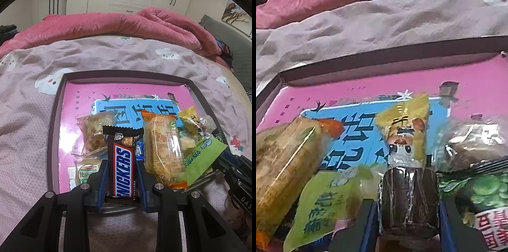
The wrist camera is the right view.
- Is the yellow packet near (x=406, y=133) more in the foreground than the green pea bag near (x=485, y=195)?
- no
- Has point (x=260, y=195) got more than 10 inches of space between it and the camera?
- no
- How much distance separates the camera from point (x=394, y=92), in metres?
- Roughly 0.266 metres from the viewpoint.
